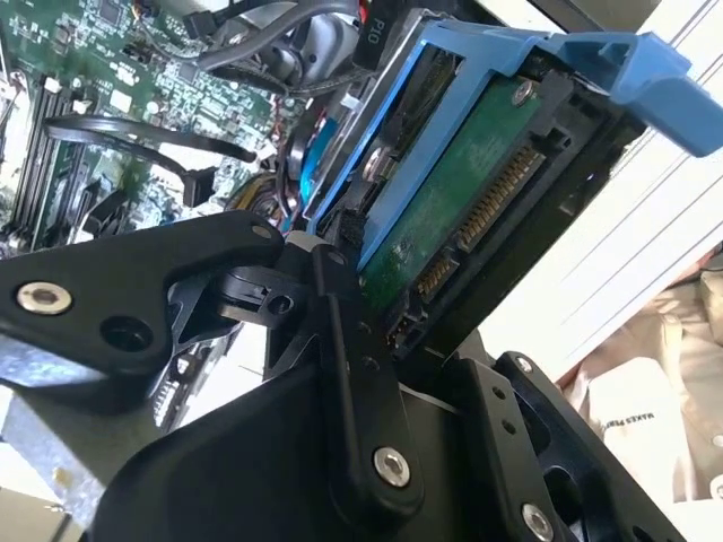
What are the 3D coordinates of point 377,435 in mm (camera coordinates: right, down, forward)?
(3, 25, 67)

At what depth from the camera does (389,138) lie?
0.155 meters

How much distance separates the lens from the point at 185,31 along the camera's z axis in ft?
1.004

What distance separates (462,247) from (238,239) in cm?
4.9

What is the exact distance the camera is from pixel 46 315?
61mm

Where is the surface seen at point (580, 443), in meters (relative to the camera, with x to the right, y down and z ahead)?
(0.048, 0.037, 0.096)

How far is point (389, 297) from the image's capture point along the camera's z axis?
0.112m

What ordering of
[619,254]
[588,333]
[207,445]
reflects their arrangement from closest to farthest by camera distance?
[207,445], [619,254], [588,333]

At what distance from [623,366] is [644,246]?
226 mm

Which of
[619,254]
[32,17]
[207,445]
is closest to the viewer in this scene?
[207,445]

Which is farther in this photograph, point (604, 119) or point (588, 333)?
point (588, 333)

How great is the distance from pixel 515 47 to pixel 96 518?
109 millimetres

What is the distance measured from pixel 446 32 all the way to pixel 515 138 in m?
0.072

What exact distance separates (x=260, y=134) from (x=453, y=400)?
293mm

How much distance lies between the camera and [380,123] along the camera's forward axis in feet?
0.551

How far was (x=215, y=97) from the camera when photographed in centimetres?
32.8

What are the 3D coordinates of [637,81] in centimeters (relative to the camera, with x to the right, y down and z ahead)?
(4.5, -3.1, 7.2)

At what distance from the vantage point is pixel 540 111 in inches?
3.36

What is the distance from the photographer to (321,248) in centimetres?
11.5

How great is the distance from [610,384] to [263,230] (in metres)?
0.613

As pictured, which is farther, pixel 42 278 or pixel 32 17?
pixel 32 17

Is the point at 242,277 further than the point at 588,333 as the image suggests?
No

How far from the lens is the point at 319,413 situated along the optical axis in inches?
2.96
